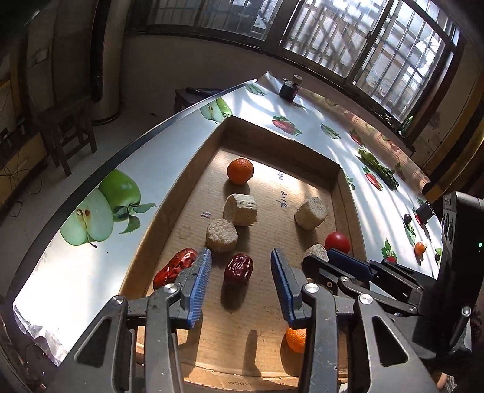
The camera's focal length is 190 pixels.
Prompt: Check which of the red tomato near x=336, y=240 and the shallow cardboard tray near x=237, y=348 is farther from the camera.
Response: the red tomato

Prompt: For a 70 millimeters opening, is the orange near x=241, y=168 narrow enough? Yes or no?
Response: yes

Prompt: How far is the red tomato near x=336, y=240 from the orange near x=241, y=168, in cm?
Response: 13.2 centimeters

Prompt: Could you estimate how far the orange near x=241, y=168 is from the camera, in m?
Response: 0.198 meters

